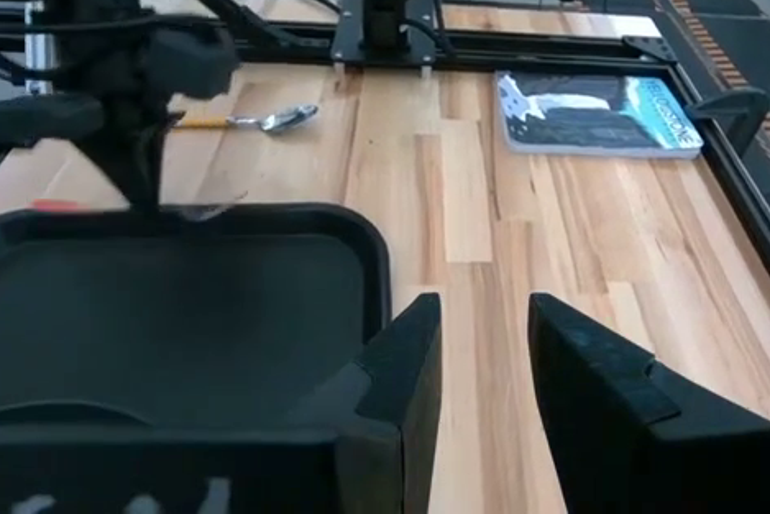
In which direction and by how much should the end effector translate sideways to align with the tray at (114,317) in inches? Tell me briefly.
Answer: Estimate: 10 in left.
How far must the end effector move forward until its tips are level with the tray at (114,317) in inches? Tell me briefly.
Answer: Roughly 10 in ahead of the tips.
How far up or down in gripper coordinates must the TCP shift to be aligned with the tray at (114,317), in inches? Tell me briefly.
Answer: It's 6 in down.
